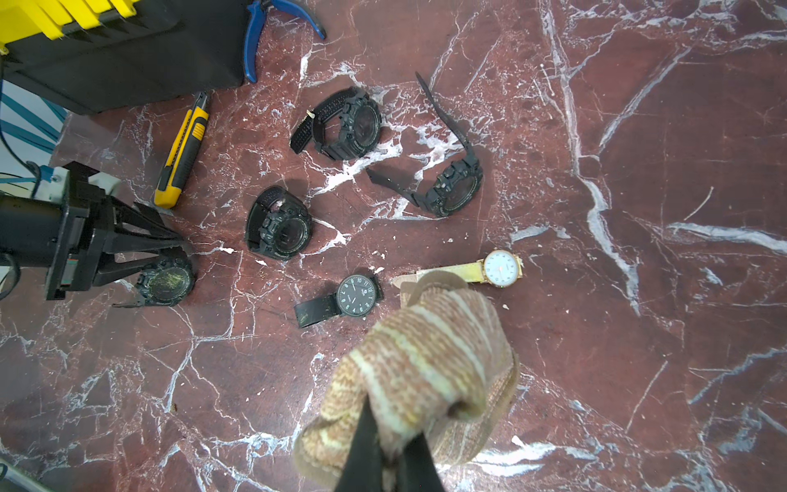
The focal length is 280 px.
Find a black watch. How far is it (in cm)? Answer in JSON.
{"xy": [359, 292], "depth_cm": 27.6}
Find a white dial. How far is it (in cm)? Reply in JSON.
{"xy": [501, 265], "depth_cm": 24.7}
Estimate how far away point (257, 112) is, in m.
0.371
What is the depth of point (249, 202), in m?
0.346
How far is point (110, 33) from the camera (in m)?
0.287
